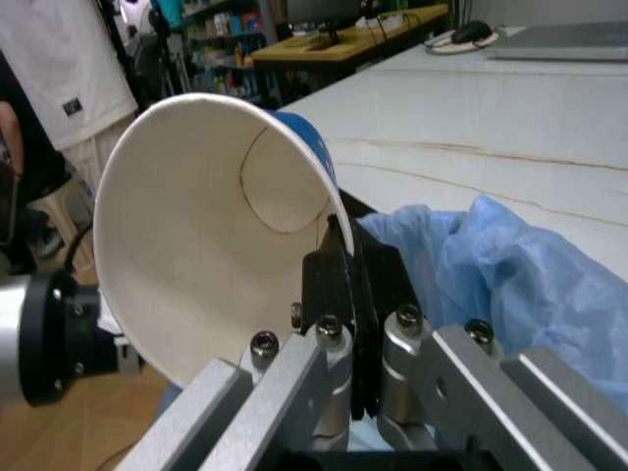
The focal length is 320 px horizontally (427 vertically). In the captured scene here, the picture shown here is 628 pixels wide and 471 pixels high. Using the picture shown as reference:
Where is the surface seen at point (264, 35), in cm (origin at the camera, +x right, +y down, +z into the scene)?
(-41.1, -135.2, 286.3)

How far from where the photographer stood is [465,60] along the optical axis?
803 millimetres

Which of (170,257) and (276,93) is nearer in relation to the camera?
(170,257)

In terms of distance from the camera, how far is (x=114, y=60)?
3.487 feet

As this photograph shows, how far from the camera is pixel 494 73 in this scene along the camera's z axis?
2.230ft

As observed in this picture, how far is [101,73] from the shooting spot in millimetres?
1019

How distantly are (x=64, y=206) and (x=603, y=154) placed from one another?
2681 millimetres

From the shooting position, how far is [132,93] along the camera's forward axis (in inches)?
47.32

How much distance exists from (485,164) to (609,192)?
0.435 feet

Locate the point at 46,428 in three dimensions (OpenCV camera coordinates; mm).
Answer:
(-1077, 590, 1291)

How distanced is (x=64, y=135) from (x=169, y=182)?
3.777ft

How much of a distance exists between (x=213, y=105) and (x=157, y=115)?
2.2cm

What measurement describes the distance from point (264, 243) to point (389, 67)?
86.4 centimetres

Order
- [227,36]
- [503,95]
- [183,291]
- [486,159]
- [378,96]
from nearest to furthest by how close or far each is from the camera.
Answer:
[183,291] < [486,159] < [503,95] < [378,96] < [227,36]

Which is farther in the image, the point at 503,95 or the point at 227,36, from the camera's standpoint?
the point at 227,36

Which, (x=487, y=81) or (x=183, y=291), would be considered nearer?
(x=183, y=291)

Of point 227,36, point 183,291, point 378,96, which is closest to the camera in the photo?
point 183,291

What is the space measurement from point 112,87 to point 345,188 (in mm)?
954

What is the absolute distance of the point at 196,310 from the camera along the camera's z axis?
16.8 centimetres

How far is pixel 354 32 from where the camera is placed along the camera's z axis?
1676 mm

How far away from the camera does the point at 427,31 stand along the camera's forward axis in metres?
1.702

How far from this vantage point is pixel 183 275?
16.6 cm

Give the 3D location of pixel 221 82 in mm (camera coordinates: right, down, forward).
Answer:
(-1012, -1309, 3627)
